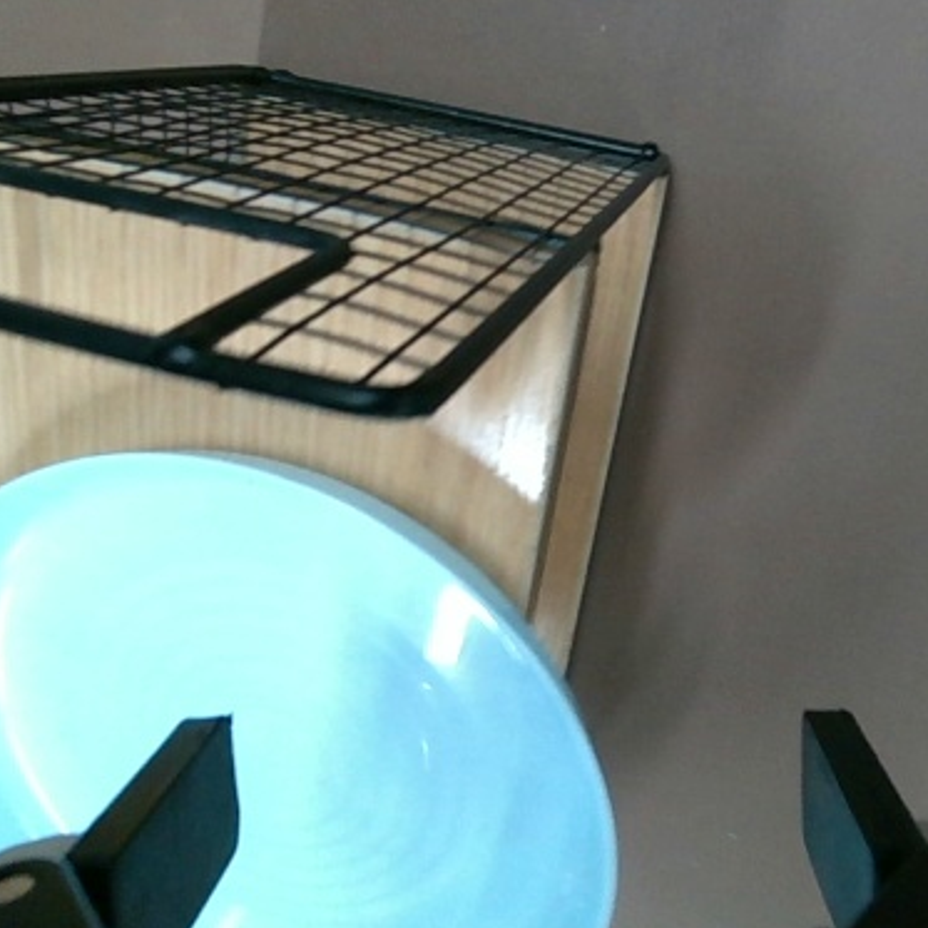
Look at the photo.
**How far is it, along the gripper's heading, from the fingertips to the plate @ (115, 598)? I need it in millimetres.**
68 mm

**left or right of the gripper, the plate?**
left

